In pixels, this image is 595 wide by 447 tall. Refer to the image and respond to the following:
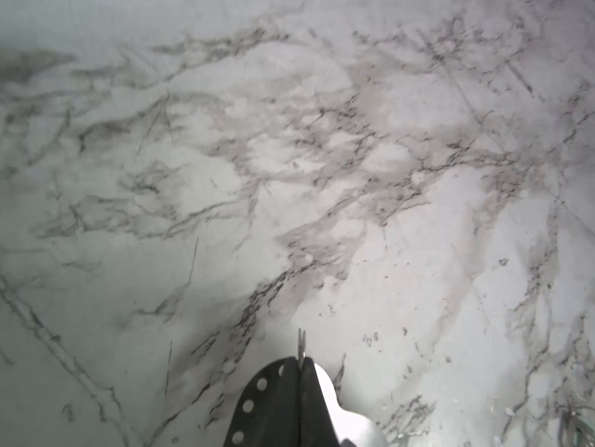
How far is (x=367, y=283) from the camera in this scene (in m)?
0.15

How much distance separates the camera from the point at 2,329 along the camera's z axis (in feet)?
0.34

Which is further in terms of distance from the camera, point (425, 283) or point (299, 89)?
point (299, 89)

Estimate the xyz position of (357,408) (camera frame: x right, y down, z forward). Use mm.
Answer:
(31, 90, 128)

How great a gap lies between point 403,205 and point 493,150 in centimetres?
11.5

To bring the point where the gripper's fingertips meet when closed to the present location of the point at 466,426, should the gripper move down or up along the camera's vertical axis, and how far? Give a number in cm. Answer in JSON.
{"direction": "down", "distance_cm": 5.4}

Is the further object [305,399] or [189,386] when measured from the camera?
[189,386]

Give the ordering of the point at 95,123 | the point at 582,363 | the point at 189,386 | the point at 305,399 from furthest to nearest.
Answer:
the point at 582,363 > the point at 95,123 > the point at 189,386 > the point at 305,399

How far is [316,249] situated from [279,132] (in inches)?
3.05

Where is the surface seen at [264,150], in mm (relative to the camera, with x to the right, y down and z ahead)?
(-21, -44, 162)

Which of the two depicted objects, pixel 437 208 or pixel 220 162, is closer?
pixel 220 162

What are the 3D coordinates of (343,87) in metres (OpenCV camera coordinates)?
(0.036, -0.098, 0.196)

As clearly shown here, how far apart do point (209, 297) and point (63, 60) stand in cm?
15.4

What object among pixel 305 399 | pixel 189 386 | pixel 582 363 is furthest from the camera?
pixel 582 363

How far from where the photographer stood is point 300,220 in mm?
152

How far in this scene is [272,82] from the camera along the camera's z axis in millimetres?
180

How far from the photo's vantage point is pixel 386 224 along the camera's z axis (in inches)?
6.58

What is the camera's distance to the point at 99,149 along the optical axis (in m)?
0.14

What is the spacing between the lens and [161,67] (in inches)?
6.35

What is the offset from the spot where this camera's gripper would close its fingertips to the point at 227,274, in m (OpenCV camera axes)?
(-0.036, -0.028, 0.039)

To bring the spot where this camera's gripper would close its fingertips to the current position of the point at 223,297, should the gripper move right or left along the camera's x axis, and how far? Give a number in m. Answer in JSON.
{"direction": "left", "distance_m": 0.037}

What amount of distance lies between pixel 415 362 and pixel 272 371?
8.4 centimetres

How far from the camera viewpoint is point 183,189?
14.0cm

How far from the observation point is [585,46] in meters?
0.33

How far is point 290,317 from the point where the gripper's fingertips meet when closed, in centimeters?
4.1

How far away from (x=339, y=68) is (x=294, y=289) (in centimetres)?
16.6

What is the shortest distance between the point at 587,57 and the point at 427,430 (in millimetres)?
465
